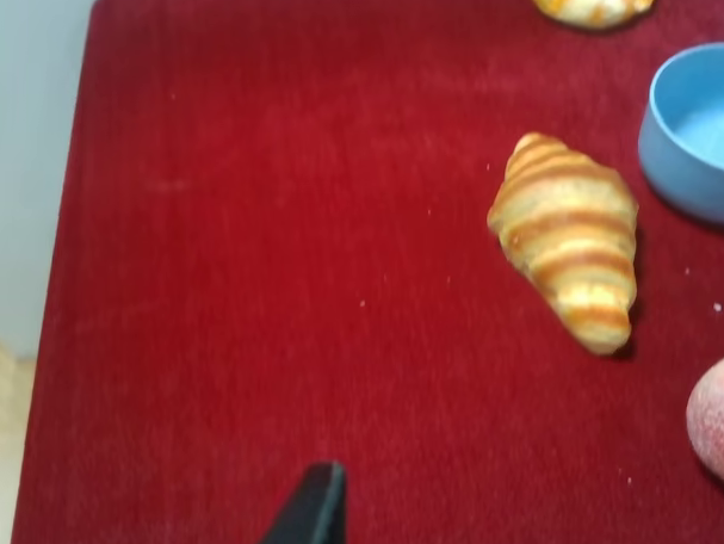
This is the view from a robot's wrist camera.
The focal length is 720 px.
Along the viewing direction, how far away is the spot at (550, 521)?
0.325 m

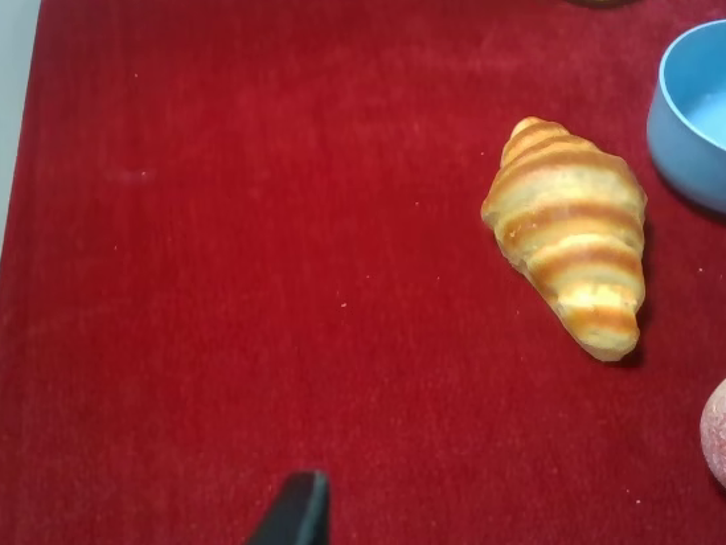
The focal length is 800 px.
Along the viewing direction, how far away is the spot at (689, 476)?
0.348 m

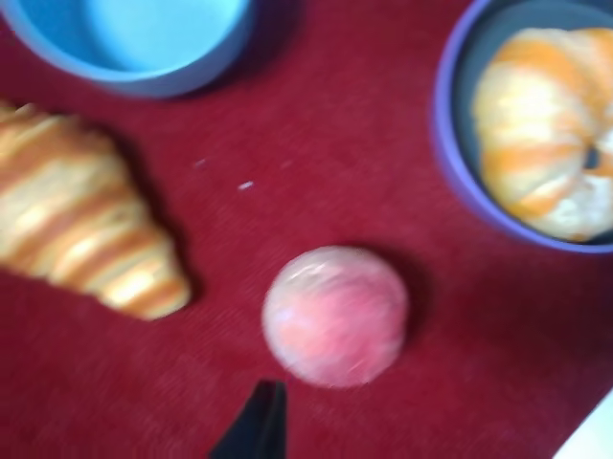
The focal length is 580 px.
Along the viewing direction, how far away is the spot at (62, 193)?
0.258 m

